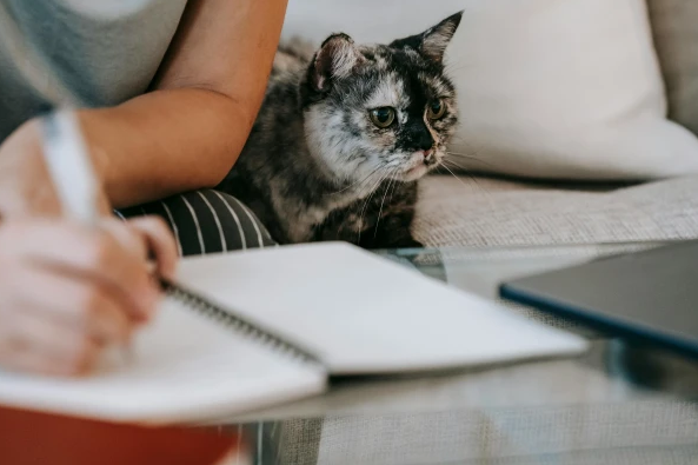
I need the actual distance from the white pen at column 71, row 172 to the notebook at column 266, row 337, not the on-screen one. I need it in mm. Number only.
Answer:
130
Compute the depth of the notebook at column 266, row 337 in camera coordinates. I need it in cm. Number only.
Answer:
58.3
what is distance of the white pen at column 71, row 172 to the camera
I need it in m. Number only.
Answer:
0.509
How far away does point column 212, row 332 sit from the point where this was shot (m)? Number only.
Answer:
0.589
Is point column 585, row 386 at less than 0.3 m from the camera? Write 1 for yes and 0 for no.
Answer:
0
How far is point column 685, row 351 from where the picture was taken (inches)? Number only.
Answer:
24.3
